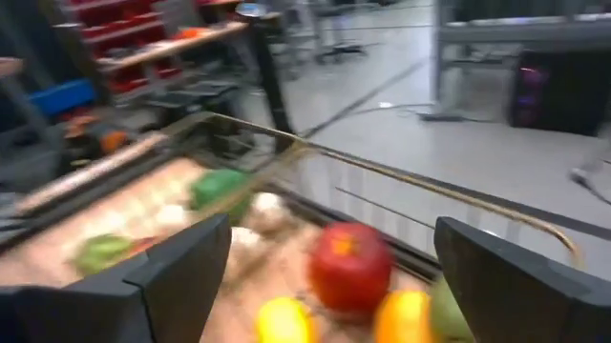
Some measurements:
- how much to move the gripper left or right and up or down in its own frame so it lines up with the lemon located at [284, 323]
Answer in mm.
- The alignment correction needed for the lemon located at [284, 323] in the tool frame is 28 mm to the left and 141 mm down.
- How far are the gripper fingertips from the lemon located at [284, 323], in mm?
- Something like 170 mm.
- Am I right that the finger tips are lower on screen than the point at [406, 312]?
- No.
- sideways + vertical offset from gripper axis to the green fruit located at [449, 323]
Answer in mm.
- Go 82 mm to the right and 108 mm down.
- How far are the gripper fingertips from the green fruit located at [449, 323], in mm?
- Something like 147 mm.
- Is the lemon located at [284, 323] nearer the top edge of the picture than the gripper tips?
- No.
